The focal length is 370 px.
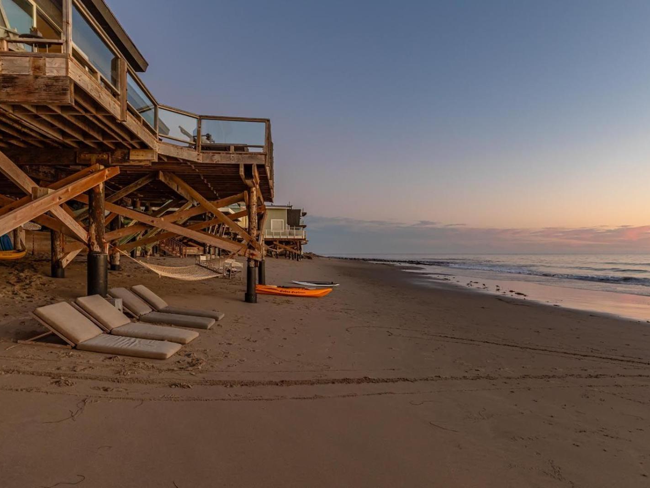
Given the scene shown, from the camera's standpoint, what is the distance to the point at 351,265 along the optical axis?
4259 cm

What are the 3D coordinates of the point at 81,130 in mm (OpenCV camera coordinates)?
(-4571, -2138, 7015)

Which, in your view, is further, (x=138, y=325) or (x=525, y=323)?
(x=525, y=323)

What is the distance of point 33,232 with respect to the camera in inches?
611

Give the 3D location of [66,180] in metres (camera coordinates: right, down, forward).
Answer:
(-5.07, -1.24, 7.33)

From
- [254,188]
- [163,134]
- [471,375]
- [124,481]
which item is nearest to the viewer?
[124,481]

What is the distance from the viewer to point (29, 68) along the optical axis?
5069 millimetres

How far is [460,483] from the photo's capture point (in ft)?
8.72

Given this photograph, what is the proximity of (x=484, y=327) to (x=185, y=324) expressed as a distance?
668 centimetres

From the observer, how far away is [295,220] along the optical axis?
138ft

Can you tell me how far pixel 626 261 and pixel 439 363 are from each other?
73.7 m

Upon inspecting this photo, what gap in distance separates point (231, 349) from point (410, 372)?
8.62 ft

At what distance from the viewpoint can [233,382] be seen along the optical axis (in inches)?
169

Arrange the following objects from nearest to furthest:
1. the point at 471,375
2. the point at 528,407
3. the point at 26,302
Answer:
the point at 528,407, the point at 471,375, the point at 26,302

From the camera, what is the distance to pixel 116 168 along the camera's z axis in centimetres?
797

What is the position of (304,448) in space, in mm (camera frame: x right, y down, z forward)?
(-165, 1639, 2984)

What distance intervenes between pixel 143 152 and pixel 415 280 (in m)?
20.3

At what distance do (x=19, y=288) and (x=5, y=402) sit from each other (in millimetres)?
6125

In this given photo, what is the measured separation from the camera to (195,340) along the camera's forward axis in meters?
5.88

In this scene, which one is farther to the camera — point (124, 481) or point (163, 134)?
point (163, 134)

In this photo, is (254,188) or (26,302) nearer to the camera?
(26,302)

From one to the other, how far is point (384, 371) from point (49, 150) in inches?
314

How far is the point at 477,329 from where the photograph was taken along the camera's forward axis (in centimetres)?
851
